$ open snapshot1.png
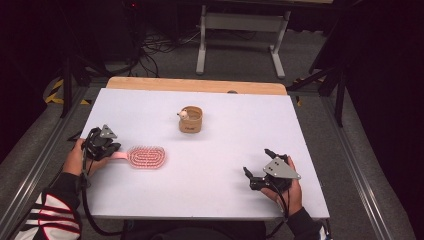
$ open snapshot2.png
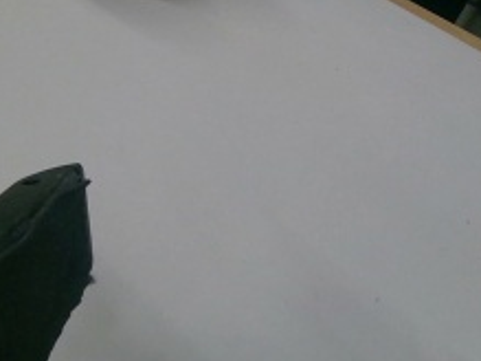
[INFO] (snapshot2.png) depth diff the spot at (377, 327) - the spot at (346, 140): -0.073 metres
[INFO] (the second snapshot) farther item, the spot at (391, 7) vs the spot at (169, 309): the spot at (391, 7)
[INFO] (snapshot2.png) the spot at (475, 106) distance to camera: 0.298 metres
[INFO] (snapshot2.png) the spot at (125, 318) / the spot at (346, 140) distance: 0.139 metres
